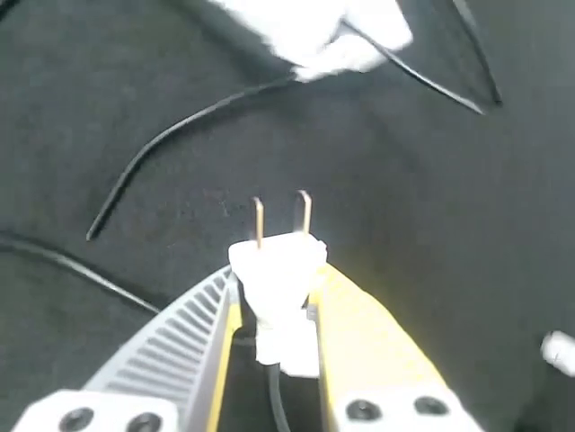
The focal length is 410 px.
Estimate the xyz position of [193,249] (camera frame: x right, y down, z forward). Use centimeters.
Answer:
(-4.0, 1.8, 19.5)

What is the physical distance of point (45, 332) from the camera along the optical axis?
171mm

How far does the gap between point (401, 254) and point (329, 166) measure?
0.068 meters

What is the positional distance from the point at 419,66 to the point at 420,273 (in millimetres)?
125

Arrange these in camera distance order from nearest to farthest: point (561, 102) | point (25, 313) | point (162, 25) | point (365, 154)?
point (25, 313) → point (162, 25) → point (365, 154) → point (561, 102)

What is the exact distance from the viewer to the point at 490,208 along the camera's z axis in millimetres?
267

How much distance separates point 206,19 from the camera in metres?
0.200

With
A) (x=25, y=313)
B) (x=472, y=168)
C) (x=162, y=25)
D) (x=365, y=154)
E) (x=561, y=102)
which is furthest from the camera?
(x=561, y=102)

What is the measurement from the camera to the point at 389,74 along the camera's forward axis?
241 millimetres

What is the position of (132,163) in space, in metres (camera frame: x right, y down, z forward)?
(-0.066, -0.022, 0.186)

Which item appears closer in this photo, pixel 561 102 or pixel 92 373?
pixel 92 373

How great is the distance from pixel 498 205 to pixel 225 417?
0.212 meters

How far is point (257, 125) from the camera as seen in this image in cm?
20.9

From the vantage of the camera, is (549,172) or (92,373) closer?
(92,373)

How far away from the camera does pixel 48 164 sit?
0.174m

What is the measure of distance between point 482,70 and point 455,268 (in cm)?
13.0

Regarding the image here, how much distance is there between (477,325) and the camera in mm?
260

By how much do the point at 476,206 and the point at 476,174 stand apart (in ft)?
0.068

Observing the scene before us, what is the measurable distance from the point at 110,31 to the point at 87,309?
0.402ft

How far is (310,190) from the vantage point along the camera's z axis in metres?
0.219

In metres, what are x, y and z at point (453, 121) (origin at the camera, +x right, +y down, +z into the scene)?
(0.110, -0.056, 0.257)

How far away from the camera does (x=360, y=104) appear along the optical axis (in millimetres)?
232

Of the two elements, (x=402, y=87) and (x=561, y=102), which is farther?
(x=561, y=102)
